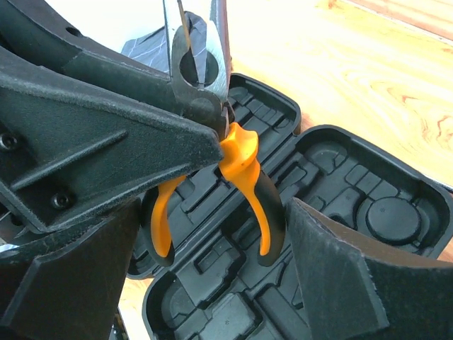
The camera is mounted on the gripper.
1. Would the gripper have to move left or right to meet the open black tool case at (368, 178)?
Right.
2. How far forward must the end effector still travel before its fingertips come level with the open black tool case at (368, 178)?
72 mm.
